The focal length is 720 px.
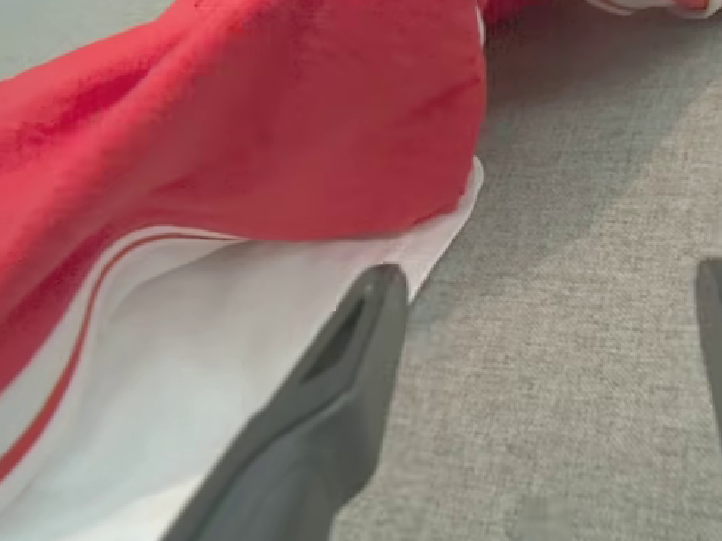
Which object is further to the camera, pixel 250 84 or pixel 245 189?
pixel 245 189

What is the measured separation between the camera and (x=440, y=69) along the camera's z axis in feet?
0.509

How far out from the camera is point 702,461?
0.129 metres

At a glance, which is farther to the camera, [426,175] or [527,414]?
[426,175]

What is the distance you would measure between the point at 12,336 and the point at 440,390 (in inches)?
3.35

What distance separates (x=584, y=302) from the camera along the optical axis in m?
0.161

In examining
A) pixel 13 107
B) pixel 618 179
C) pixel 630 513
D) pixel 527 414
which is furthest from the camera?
pixel 13 107

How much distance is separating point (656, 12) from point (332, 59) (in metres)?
0.134

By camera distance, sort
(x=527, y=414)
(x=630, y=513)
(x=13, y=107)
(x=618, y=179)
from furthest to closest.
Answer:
(x=13, y=107), (x=618, y=179), (x=527, y=414), (x=630, y=513)

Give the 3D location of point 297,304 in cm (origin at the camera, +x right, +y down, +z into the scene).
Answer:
(-1.6, 0.8, 19.4)

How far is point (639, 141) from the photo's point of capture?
7.32 inches

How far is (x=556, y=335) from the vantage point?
16.0cm

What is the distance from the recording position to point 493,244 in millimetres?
185

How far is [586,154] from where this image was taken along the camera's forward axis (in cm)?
19.1

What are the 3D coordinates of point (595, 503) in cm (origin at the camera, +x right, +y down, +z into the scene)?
(4.4, 4.5, 13.5)

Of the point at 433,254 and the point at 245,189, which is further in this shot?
the point at 433,254

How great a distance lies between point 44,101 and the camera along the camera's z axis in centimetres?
32.7

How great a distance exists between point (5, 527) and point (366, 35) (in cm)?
12.1

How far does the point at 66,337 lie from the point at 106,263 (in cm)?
1.7

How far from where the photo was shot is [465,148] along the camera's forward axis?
0.581 feet

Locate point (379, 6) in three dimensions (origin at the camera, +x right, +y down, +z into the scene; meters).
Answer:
(0.003, -0.051, 0.139)

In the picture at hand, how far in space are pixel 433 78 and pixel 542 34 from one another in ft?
0.329

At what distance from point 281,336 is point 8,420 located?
5.8cm
